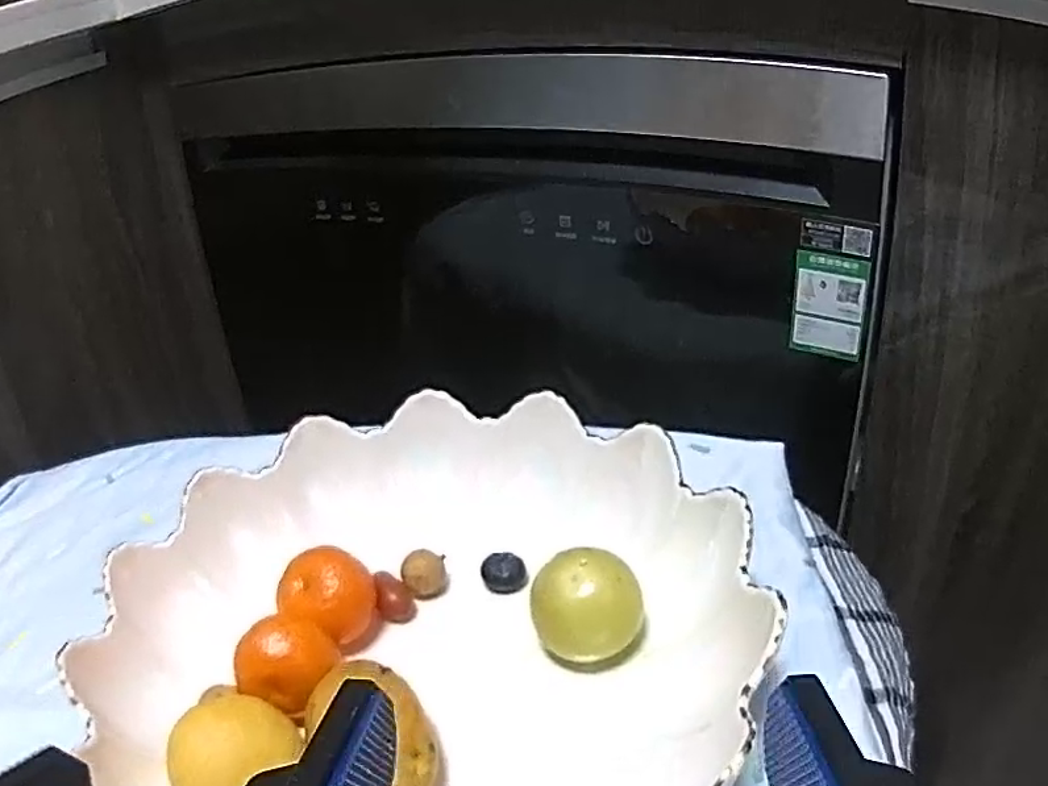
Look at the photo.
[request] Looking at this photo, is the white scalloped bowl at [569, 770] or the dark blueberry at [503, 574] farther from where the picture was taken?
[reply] the dark blueberry
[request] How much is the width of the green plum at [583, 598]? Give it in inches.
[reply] 1.8 inches
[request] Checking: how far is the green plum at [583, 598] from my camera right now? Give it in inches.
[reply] 12.7 inches
